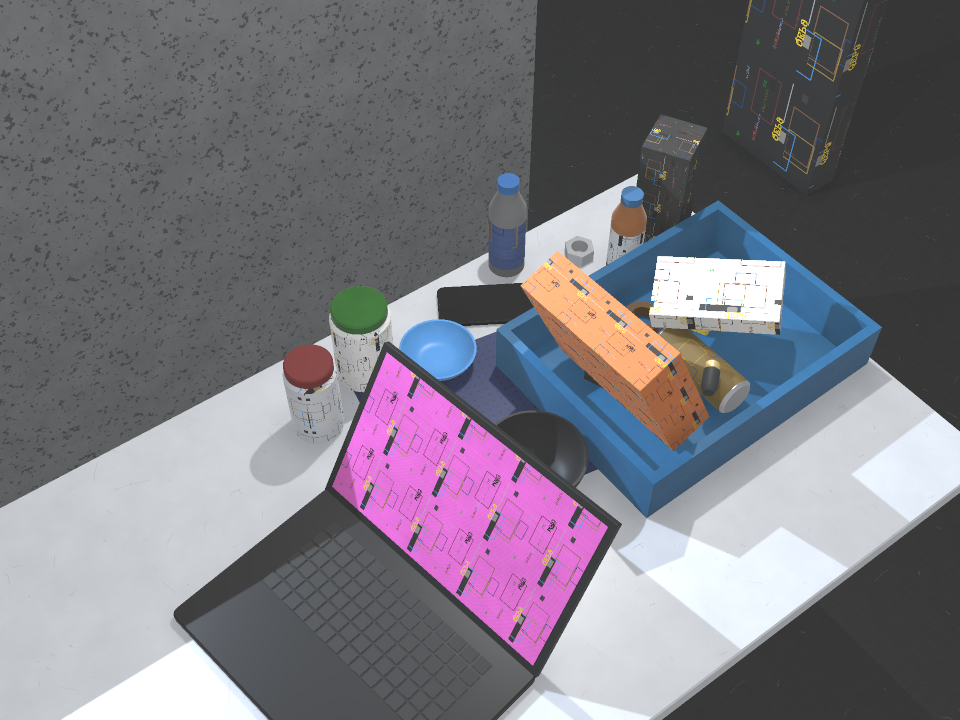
point (286, 522) distance from the phone at (482, 303): 0.4 m
the bowl at (440, 347) distance from the nut at (580, 246): 0.3 m
point (352, 303) distance from the box at (617, 350): 0.3 m
point (682, 441) distance from point (287, 364): 0.5 m
point (632, 294) distance from point (750, 349): 0.2 m
viewer distance to the nut at (580, 246): 1.7 m
depth at the bowl at (440, 347): 1.6 m
